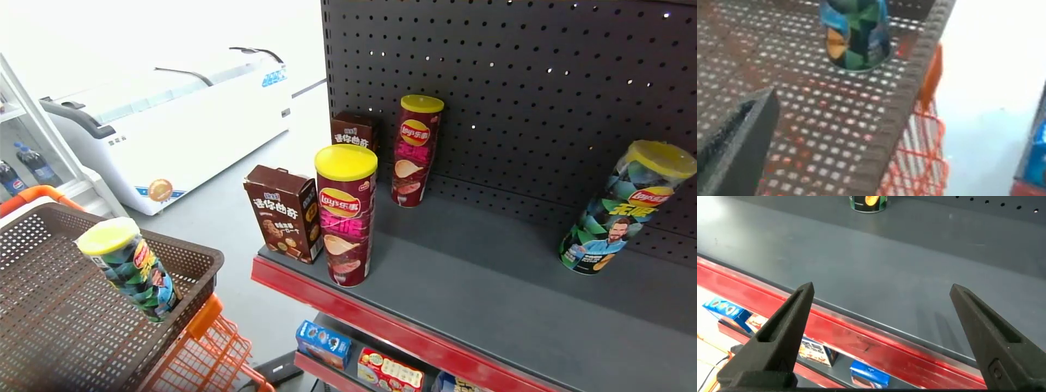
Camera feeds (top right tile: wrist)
Question: Would you say the spot at [767, 4] sits under 90 cm away from the camera? Write 1 for yes and 0 for no.
Answer: 1

Question: Find how much deeper the spot at [748, 22] is than the spot at [799, 115] in this image. (in centimeters)
Answer: about 9.9 cm

Question: Depth estimate for the spot at [1040, 183], please. (in centimeters)
Answer: about 59.5 cm

Question: Let me know the depth of the spot at [740, 53]. (in centimeters)
Answer: about 44.3 cm

Question: what depth is the spot at [934, 38] at
(in centimeters)
Answer: about 32.6 cm

Question: Report the depth value at the spot at [852, 41]. (in centimeters)
Answer: about 37.8 cm

